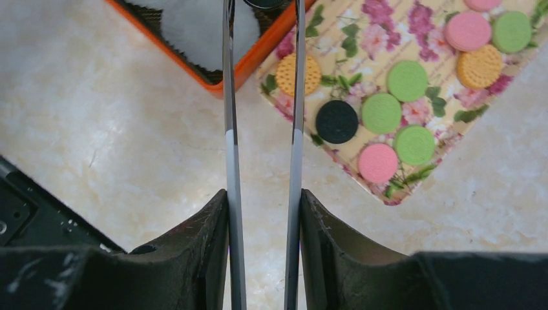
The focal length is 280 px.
Is the black cookie at pixel <337, 116> thinner than 80 mm in width?
Answer:
Yep.
Using the wrist camera's axes, express the position of the flowered tray at pixel <369, 33> relative to the black cookie at pixel <337, 116> as left/right, up/down and forward/back distances.
Answer:
38 mm right; 92 mm up; 9 mm forward.
To place the flowered tray at pixel <369, 33> at the orange cookie at pixel <478, 62>, which direction across the image would it travel, left or right?
Answer:
Right.
Toward the black cookie at pixel <337, 116>, does the orange cookie at pixel <478, 62> need to move up or down in the image?
Answer:
Down.
